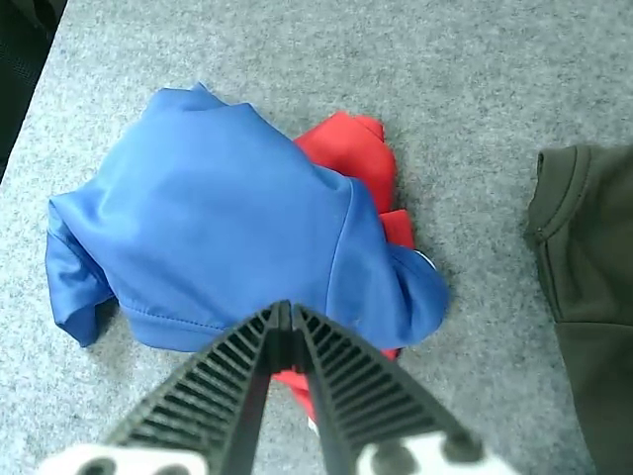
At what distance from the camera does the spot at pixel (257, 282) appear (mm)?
About 257 millimetres
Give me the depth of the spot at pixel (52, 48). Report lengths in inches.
About 18.0 inches
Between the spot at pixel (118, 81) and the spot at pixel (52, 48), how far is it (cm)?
About 10.3 centimetres
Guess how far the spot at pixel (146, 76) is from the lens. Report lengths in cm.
About 41.2 centimetres
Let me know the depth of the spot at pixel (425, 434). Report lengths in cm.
About 7.9 centimetres
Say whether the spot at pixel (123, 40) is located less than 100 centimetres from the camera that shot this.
Yes
